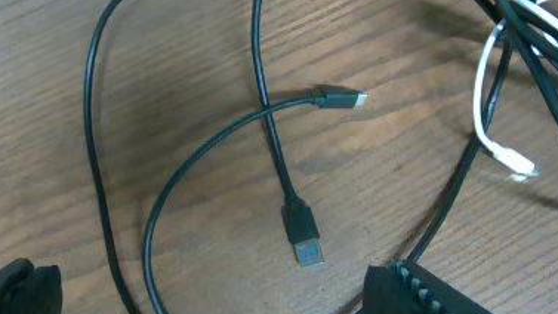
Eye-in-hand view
Side offset from my fingertips to the small plug near (296, 212)?
(A) 45mm to the left
(B) 45mm to the right
B
